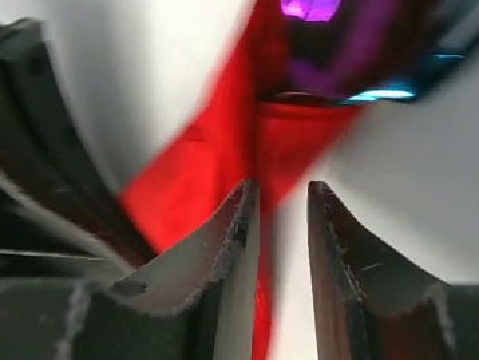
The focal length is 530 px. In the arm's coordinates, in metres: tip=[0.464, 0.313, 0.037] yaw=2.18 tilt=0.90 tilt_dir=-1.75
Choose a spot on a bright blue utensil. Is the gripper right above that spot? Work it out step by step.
Bright blue utensil: at (388, 93)
Going straight down, the gripper lands at: (313, 176)
Gap right in the image ≈ 0.031 m
Gap up in the image ≈ 0.032 m
Image right, in the arm's axes = (cos(yaw), sin(yaw)) = (cos(2.18), sin(2.18)) = (-0.572, 0.820)
Image up, in the arm's axes = (-sin(yaw), cos(yaw)) = (-0.820, -0.572)
Move = gap right × image right + gap up × image up = 0.031 × (-0.572, 0.820) + 0.032 × (-0.820, -0.572) = (-0.044, 0.007) m
New position = tip + move = (0.464, 0.313) + (-0.044, 0.007) = (0.420, 0.320) m
Length of the move = √((-0.044)² + 0.007²) = 0.045 m
Lined up (within 0.02 m)? 0.045 ≥ 0.02, so no
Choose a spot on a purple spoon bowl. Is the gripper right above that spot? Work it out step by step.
Purple spoon bowl: at (324, 7)
Going straight down, the gripper lands at: (313, 176)
Gap right in the image ≈ 0.019 m
Gap up in the image ≈ 0.052 m
Image right, in the arm's axes = (cos(yaw), sin(yaw)) = (cos(2.18), sin(2.18)) = (-0.572, 0.820)
Image up, in the arm's axes = (-sin(yaw), cos(yaw)) = (-0.820, -0.572)
Move = gap right × image right + gap up × image up = 0.019 × (-0.572, 0.820) + 0.052 × (-0.820, -0.572) = (-0.054, -0.014) m
New position = tip + move = (0.464, 0.313) + (-0.054, -0.014) = (0.410, 0.299) m
Length of the move = √((-0.054)² + (-0.014)²) = 0.056 m
Lined up (within 0.02 m)? 0.056 ≥ 0.02, so no
